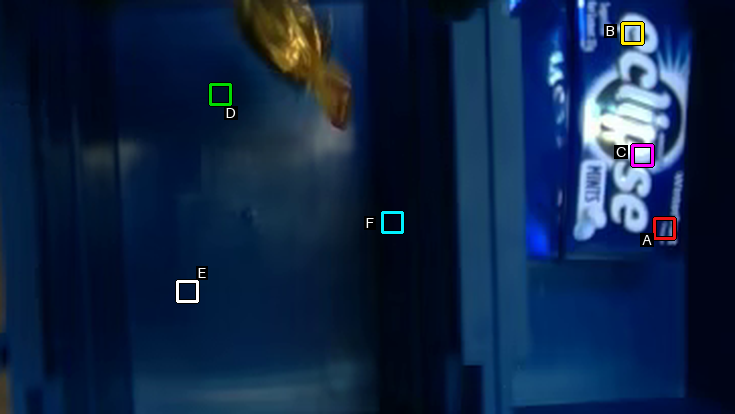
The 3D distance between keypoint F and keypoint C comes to 8 centimeters.
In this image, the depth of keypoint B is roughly 21 centimeters.
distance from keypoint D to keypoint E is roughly 6 centimeters
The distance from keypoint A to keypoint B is 6 centimeters.
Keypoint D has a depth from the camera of 21 centimeters.
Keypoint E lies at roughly 21 centimeters from the camera.
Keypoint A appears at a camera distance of 21 centimeters.
